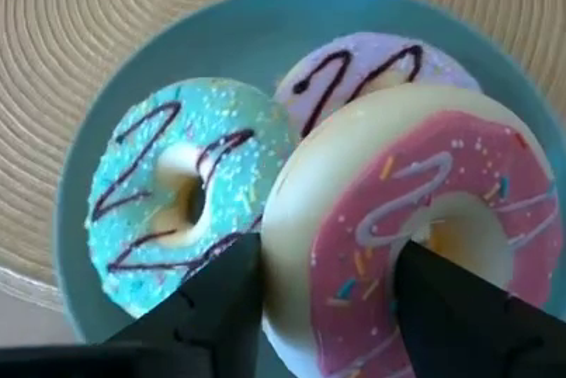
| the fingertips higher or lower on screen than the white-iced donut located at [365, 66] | lower |
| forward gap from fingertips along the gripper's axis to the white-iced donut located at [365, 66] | 0.081 metres |
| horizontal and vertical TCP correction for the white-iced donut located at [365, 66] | 0.018 metres to the right, then 0.036 metres up |
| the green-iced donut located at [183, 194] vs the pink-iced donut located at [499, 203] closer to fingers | the pink-iced donut |
